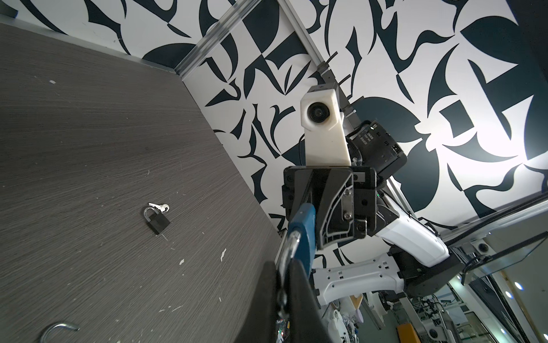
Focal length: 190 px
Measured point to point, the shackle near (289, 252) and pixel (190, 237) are 40.1 cm apart.
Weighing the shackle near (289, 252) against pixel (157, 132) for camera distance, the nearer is the shackle near (289, 252).
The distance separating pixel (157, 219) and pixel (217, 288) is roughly 18.9 cm.
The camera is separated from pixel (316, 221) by 14.0 cm.
